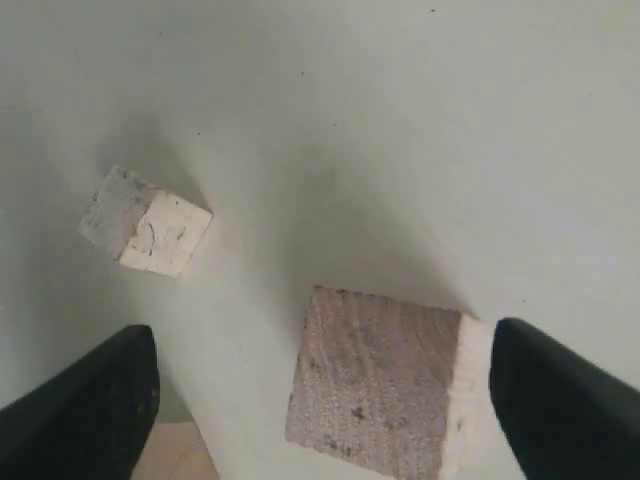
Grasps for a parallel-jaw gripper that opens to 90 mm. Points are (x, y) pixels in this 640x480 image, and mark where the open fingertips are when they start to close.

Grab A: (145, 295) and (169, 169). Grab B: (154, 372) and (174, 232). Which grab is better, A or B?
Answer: A

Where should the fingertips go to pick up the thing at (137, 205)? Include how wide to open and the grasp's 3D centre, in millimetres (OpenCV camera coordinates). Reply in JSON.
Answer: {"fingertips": [[114, 290], [201, 162]], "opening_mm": 83, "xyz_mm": [-86, 2, 265]}

